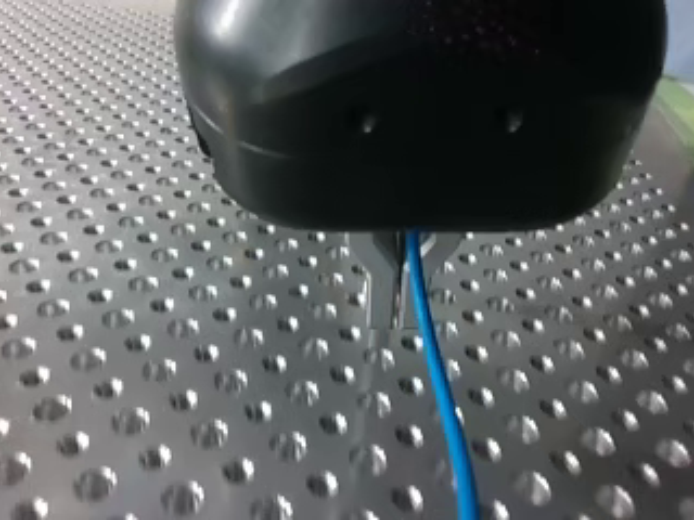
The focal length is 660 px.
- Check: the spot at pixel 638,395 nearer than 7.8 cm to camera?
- No.
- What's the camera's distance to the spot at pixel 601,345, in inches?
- 8.4 in.
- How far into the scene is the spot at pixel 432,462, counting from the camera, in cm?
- 16.1 cm.
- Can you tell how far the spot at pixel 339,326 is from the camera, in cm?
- 20.7 cm.
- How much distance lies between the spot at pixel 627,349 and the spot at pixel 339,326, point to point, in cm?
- 9.3 cm.
